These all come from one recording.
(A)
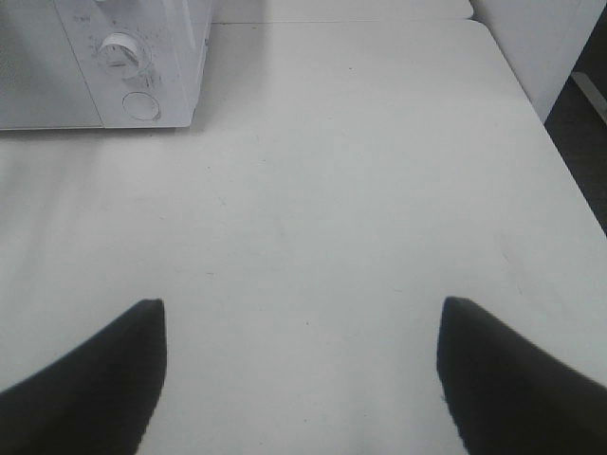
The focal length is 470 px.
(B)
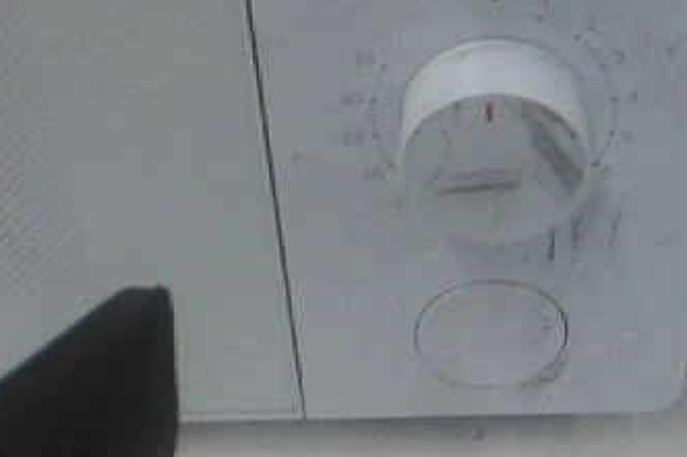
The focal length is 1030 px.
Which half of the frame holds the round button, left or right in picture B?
right
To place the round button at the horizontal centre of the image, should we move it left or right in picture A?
right
